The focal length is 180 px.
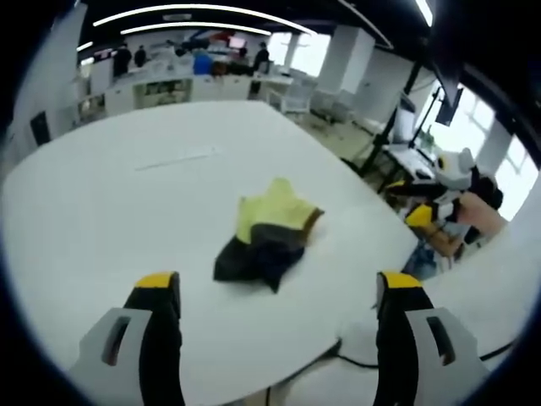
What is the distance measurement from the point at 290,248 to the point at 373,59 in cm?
534.6

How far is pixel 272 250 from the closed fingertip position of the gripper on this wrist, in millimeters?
145

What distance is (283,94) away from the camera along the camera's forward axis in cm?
204.5

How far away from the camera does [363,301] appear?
294mm

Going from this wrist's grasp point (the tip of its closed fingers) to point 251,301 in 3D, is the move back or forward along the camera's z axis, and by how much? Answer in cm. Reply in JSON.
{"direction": "forward", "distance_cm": 13.7}

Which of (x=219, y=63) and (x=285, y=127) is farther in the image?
(x=219, y=63)

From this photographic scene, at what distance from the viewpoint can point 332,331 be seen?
0.798 ft

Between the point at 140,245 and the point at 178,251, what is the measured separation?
84mm

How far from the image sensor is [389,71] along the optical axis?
2.98 m

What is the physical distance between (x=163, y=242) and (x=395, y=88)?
16.486 ft

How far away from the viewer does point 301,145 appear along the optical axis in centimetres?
71.0

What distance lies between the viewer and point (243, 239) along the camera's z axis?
0.33 metres

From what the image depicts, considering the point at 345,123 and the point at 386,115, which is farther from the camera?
the point at 345,123

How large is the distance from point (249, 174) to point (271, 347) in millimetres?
418

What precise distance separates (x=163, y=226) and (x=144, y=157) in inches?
11.19

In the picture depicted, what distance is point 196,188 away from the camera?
40.9 cm

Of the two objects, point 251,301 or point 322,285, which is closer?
point 251,301

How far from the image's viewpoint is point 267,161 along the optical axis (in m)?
0.56

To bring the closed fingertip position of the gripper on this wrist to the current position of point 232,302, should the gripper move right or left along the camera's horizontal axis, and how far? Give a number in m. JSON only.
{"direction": "left", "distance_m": 0.070}

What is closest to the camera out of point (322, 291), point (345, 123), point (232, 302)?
point (232, 302)

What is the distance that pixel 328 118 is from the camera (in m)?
3.19

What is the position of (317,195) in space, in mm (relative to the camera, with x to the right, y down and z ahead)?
(114, -8, 500)

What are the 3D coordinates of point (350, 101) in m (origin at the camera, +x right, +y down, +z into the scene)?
(1.499, -1.995, 3.076)

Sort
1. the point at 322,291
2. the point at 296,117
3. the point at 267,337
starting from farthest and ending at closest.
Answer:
the point at 296,117 → the point at 322,291 → the point at 267,337

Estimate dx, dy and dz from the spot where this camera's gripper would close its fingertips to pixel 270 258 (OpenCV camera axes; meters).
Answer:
(-0.007, 0.044, 0.149)

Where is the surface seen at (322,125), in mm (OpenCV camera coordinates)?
(954, -1536, 3491)

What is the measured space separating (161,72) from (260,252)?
2396 millimetres
